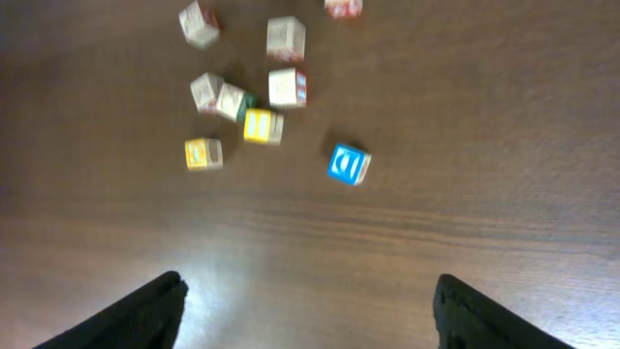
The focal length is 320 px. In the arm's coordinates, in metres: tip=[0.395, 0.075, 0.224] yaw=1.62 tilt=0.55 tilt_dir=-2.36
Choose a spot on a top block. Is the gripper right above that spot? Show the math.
Top block: pixel (285, 28)
Where the gripper would land: (398, 203)
Offset right in the picture: about -0.108 m
Offset up in the picture: about 0.175 m
Picture right, in the arm's axes = (cos(yaw), sin(yaw)) = (cos(1.62), sin(1.62)) = (-0.049, 0.999)
Picture up, in the arm's axes = (-sin(yaw), cos(yaw)) = (-0.999, -0.049)
Move = offset right * picture right + offset up * picture up = -0.108 * (-0.049, 0.999) + 0.175 * (-0.999, -0.049) = (-0.170, -0.116) m
Target = tip + move = (0.395, 0.075) + (-0.170, -0.116) = (0.225, -0.041) m
Distance to move = sqrt((-0.170)^2 + (-0.116)^2) = 0.206 m
Lined up (within 0.02 m)? 0.206 >= 0.02, so no
